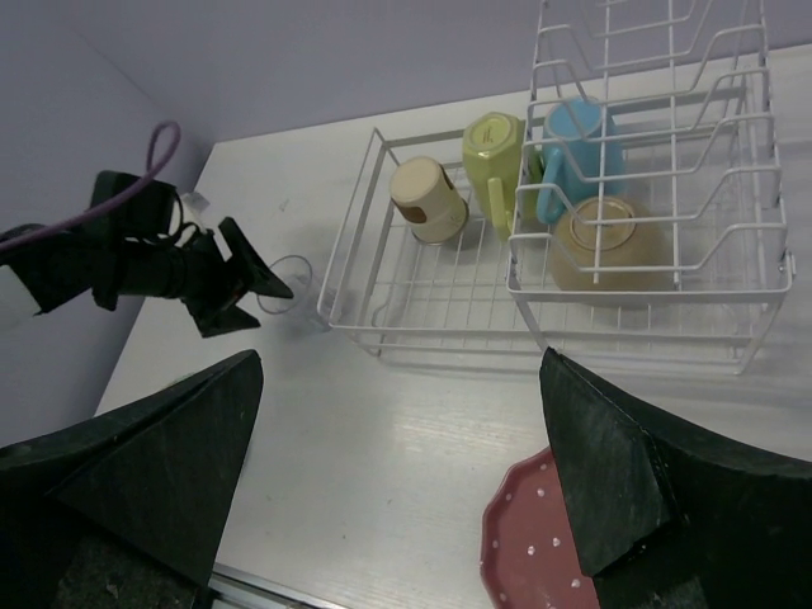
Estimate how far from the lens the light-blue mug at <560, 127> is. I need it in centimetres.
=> 48.4 centimetres
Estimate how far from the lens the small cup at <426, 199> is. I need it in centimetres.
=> 55.0 centimetres
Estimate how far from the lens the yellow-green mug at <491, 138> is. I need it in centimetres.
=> 50.2 centimetres
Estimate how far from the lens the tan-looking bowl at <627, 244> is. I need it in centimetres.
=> 45.3 centimetres
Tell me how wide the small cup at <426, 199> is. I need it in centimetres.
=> 6.6 centimetres
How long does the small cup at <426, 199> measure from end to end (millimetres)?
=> 104 millimetres
